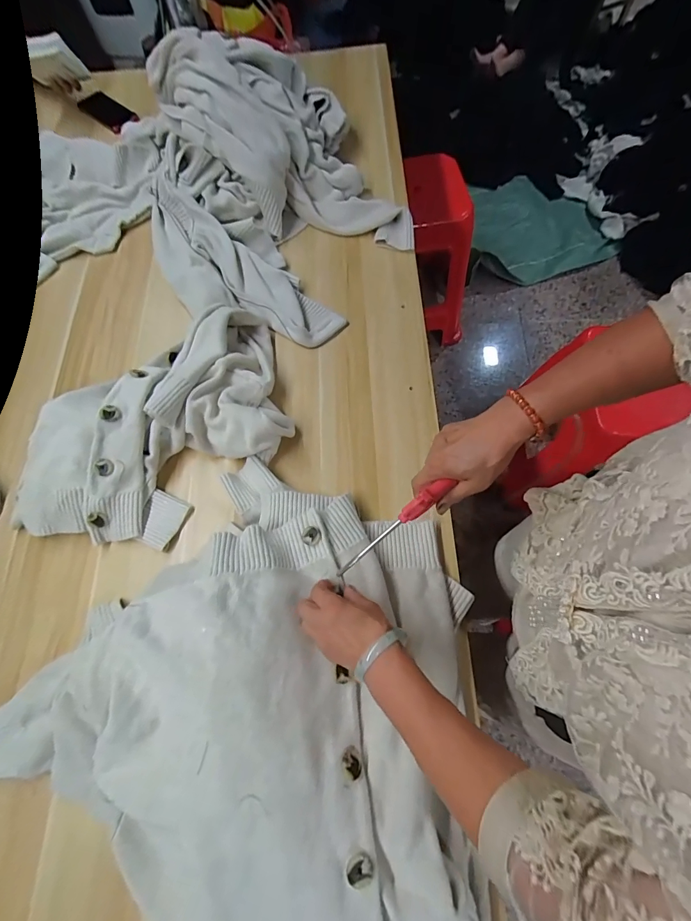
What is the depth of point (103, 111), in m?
0.980
